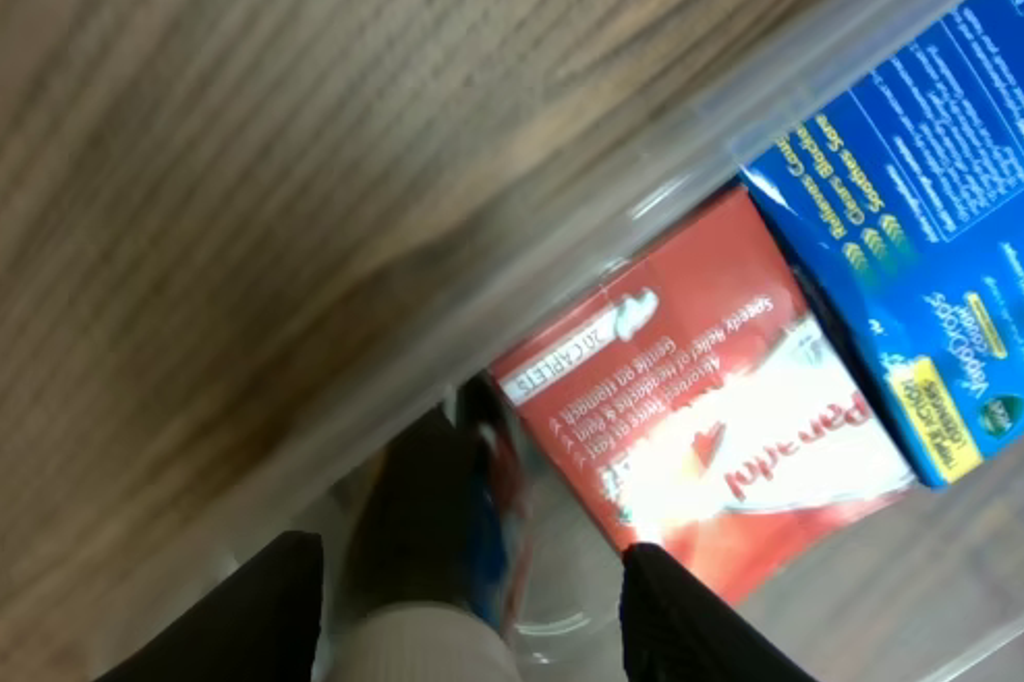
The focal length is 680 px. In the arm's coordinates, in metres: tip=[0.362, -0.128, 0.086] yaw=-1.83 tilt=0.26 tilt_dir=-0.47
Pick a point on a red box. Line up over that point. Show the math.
Red box: pixel (689, 401)
Going straight down, the gripper lands at: (447, 382)
Offset right in the image ≈ 0.055 m
Offset up in the image ≈ 0.005 m, ignoring height (the point only appears below the landing spot because of the viewpoint)
Image right, in the arm's axes = (cos(yaw), sin(yaw)) = (cos(-1.83), sin(-1.83)) = (-0.256, -0.967)
Image up, in the arm's axes = (-sin(yaw), cos(yaw)) = (0.967, -0.256)
Move = offset right × image right + offset up × image up = 0.055 × (-0.256, -0.967) + 0.005 × (0.967, -0.256) = (-0.009, -0.054) m
Target = tip + move = (0.362, -0.128) + (-0.009, -0.054) = (0.353, -0.182) m
Length of the move = √((-0.009)² + (-0.054)²) = 0.055 m
Lined up before the move (within 0.02 m)? 0.055 ≥ 0.02, so no
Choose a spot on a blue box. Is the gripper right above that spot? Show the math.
Blue box: pixel (937, 193)
Going straight down, the gripper lands at: (447, 382)
Offset right in the image ≈ 0.107 m
Offset up in the image ≈ 0.053 m
Image right, in the arm's axes = (cos(yaw), sin(yaw)) = (cos(-1.83), sin(-1.83)) = (-0.256, -0.967)
Image up, in the arm's axes = (-sin(yaw), cos(yaw)) = (0.967, -0.256)
Move = offset right × image right + offset up × image up = 0.107 × (-0.256, -0.967) + 0.053 × (0.967, -0.256) = (0.024, -0.117) m
Target = tip + move = (0.362, -0.128) + (0.024, -0.117) = (0.386, -0.245) m
Length of the move = √(0.024² + (-0.117)²) = 0.119 m
Lined up (within 0.02 m)? 0.119 ≥ 0.02, so no
